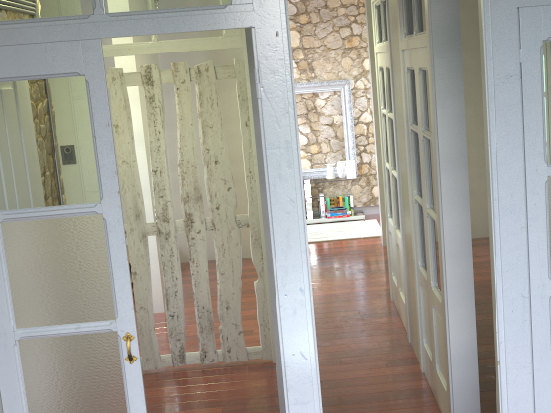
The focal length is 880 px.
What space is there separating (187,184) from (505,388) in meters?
3.25

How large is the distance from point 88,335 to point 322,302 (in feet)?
14.8

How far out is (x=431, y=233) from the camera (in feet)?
16.1

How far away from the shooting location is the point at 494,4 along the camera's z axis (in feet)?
9.80

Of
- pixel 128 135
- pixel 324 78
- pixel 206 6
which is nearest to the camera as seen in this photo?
pixel 206 6

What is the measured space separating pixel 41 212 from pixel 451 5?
2.18 meters

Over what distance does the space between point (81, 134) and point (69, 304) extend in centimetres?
61

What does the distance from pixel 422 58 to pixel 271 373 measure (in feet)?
8.14

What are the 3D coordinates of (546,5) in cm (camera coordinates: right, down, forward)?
(94, -70, 299)

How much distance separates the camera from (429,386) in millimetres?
5418

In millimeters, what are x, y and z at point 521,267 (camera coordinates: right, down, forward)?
(896, 224, 3133)

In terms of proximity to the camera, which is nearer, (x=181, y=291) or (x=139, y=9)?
(x=139, y=9)

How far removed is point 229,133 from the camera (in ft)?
31.1

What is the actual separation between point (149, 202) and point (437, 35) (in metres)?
3.98

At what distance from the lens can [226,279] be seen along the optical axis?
611cm

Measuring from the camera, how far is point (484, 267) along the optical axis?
824 cm

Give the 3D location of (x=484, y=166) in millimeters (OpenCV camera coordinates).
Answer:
(2285, -435, 9477)

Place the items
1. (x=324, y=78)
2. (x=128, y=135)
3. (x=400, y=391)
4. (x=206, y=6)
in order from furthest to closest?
(x=324, y=78), (x=128, y=135), (x=400, y=391), (x=206, y=6)

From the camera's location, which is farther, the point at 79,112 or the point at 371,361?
the point at 371,361

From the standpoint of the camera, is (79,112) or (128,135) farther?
(128,135)

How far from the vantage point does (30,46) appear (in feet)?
10.0

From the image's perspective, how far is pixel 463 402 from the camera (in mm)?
4475

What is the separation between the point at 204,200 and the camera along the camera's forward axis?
378 inches
